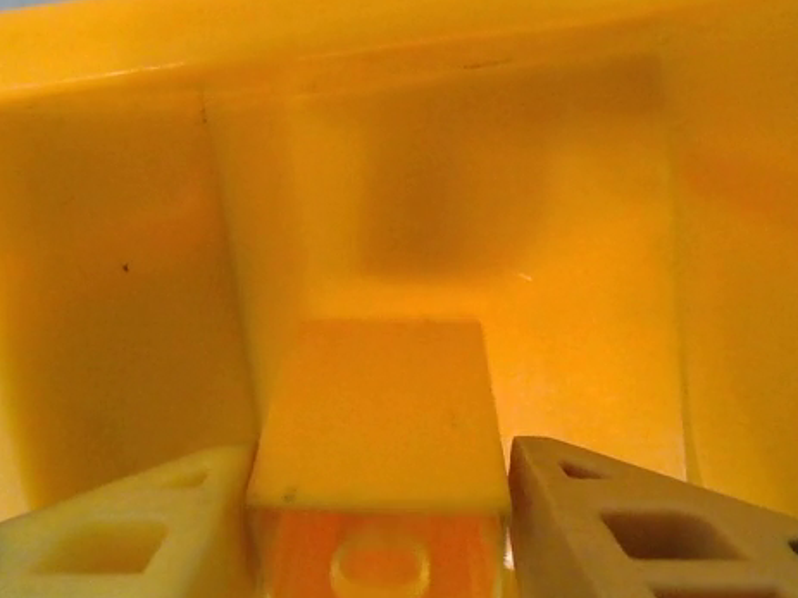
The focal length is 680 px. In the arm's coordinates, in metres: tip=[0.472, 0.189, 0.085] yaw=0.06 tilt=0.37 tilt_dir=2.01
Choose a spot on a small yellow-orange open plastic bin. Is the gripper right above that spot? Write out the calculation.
Small yellow-orange open plastic bin: pixel (68, 290)
Where the gripper would land: (382, 478)
Error right in the picture ≈ -0.046 m
Error up in the picture ≈ 0.026 m
Picture right, in the arm's axes = (cos(yaw), sin(yaw)) = (cos(0.06), sin(0.06)) = (0.998, 0.060)
Picture up, in the arm's axes = (-sin(yaw), cos(yaw)) = (-0.060, 0.998)
Move = error right × picture right + error up × picture up = -0.046 × (0.998, 0.060) + 0.026 × (-0.060, 0.998) = (-0.047, 0.023) m
New position = tip + move = (0.472, 0.189) + (-0.047, 0.023) = (0.425, 0.212) m
Length of the move = √((-0.047)² + 0.023²) = 0.052 m
Lined up (within 0.02 m)? 0.052 ≥ 0.02, so no
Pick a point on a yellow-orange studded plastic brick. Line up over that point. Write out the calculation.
Yellow-orange studded plastic brick: pixel (376, 411)
Where the gripper would land: (382, 478)
Error right in the picture ≈ 0.000 m
Error up in the picture ≈ 0.011 m
Picture right, in the arm's axes = (cos(yaw), sin(yaw)) = (cos(0.06), sin(0.06)) = (0.998, 0.060)
Picture up, in the arm's axes = (-sin(yaw), cos(yaw)) = (-0.060, 0.998)
Move = error right × picture right + error up × picture up = 0.000 × (0.998, 0.060) + 0.011 × (-0.060, 0.998) = (-0.001, 0.011) m
New position = tip + move = (0.472, 0.189) + (-0.001, 0.011) = (0.471, 0.200) m
Length of the move = √((-0.001)² + 0.011²) = 0.011 m
Lined up before the move (within 0.02 m)? 0.011 < 0.02, so yes
